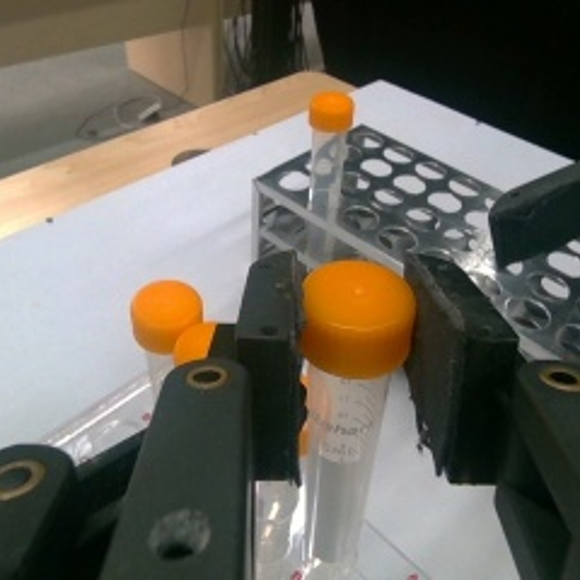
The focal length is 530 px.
The orange cap at <167, 300> is approximately 2cm in width.
As for the orange cap at <167, 300> and the orange-capped tube at <358, 298>, the farther away is the orange cap.
